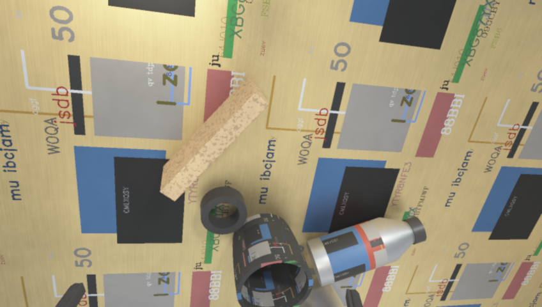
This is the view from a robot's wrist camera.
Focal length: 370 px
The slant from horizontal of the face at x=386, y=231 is 66 degrees.
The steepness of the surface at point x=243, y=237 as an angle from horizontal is 86 degrees.
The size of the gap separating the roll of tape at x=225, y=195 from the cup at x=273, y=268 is 0.6 centimeters.
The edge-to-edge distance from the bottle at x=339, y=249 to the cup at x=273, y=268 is 1.3 centimeters.
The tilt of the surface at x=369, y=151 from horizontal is 0 degrees.
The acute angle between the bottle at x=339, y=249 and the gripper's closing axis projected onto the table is 13 degrees.
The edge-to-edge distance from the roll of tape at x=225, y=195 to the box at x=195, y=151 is 3.7 centimeters.
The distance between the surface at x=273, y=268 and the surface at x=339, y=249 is 8.0 centimeters.
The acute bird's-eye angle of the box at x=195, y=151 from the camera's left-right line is 45 degrees.
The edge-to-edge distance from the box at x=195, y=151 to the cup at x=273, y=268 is 9.0 centimeters.
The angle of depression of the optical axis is 61 degrees.
